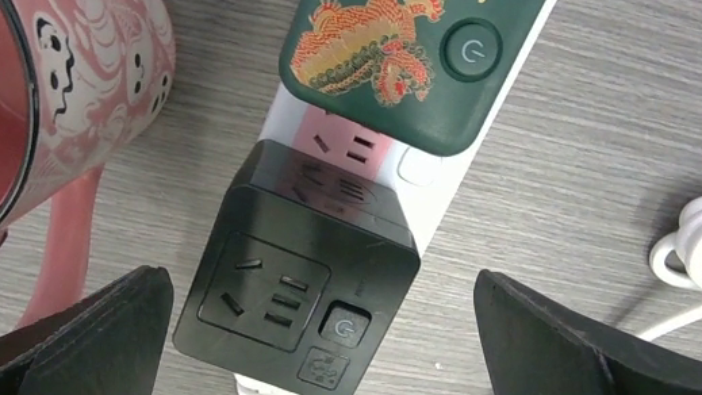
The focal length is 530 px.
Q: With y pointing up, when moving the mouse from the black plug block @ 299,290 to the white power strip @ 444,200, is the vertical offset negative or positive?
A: positive
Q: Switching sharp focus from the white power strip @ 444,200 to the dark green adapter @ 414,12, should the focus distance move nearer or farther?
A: nearer
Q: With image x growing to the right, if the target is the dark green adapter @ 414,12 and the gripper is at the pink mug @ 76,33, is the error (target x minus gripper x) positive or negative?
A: positive
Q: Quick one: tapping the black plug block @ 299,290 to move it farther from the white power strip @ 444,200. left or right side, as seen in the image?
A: right
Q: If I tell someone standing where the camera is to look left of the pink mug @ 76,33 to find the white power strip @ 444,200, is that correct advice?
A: no
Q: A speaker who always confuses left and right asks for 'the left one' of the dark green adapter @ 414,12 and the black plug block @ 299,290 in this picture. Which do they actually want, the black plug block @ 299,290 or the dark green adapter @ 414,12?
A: the dark green adapter
